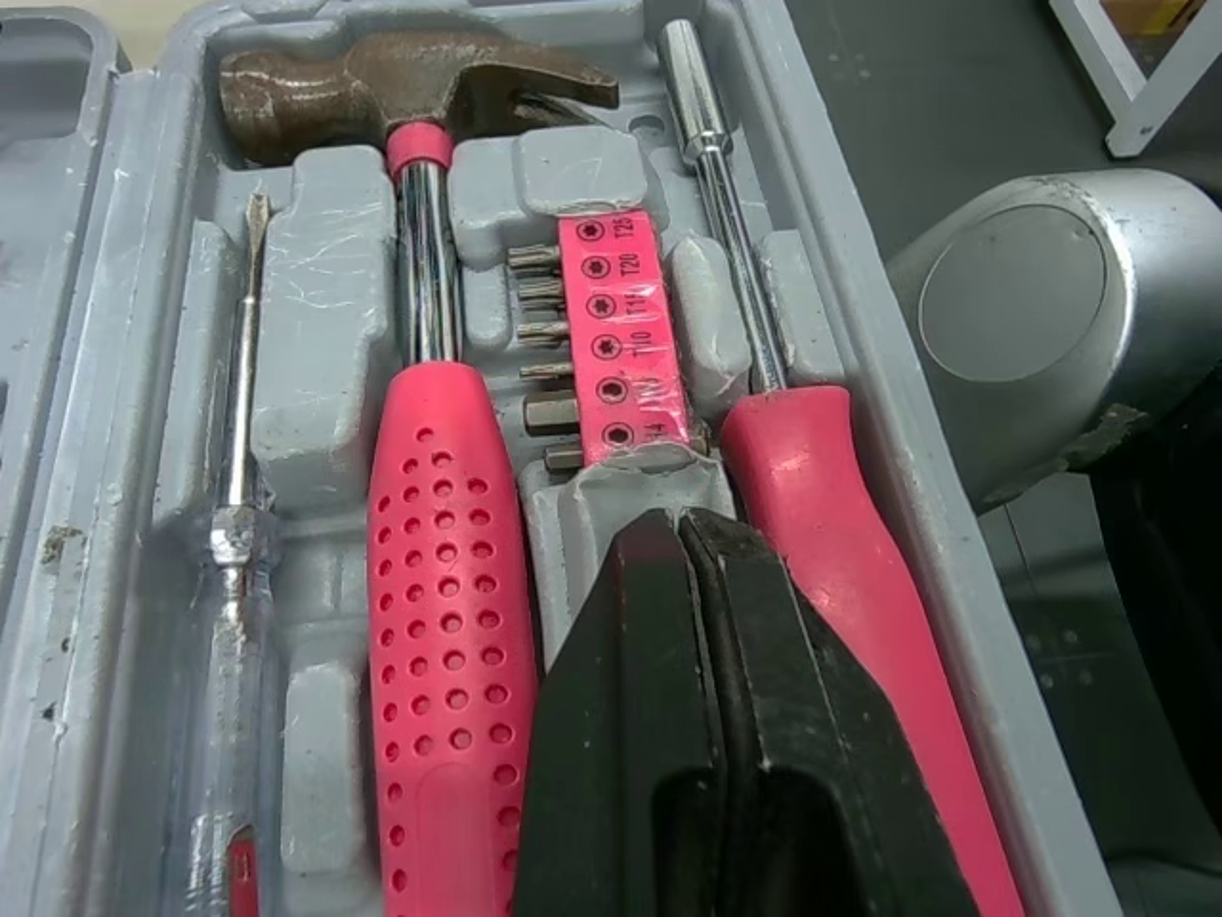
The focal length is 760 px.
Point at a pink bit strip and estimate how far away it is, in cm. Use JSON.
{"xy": [606, 325], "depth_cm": 11.6}
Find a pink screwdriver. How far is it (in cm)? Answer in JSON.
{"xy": [841, 516], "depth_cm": 10.0}
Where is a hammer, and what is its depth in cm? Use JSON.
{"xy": [449, 631], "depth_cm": 9.6}
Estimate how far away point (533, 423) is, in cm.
11.2
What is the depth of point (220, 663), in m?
0.097
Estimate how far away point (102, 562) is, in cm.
9.4
